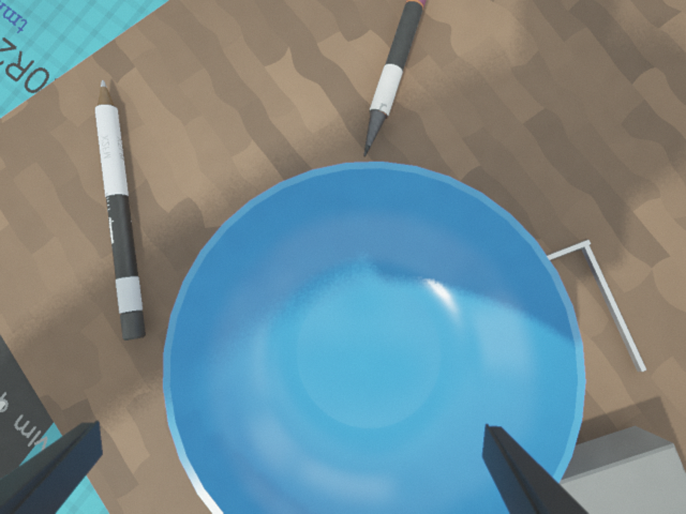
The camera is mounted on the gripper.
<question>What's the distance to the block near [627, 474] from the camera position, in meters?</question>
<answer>Approx. 0.181 m</answer>
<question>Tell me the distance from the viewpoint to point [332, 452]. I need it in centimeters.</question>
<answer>Approx. 20.8 cm</answer>
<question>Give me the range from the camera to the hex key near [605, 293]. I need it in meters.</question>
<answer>Approx. 0.213 m</answer>
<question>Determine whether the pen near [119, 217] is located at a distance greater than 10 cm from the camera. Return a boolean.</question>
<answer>True</answer>
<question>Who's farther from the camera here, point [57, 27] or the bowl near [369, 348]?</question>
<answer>Point [57, 27]</answer>
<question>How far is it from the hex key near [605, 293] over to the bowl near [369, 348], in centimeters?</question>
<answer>Approx. 12.1 cm</answer>
